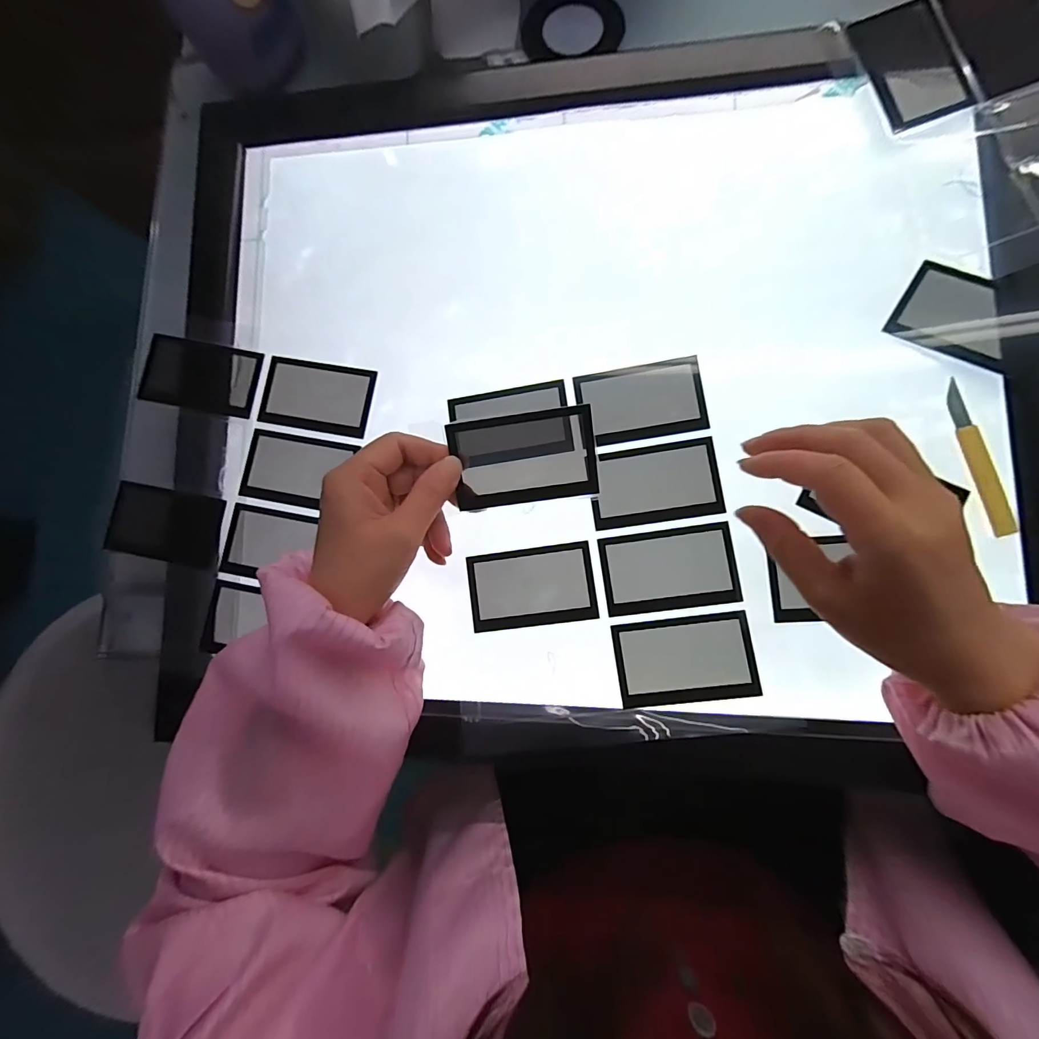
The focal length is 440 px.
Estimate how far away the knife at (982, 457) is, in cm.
26.9
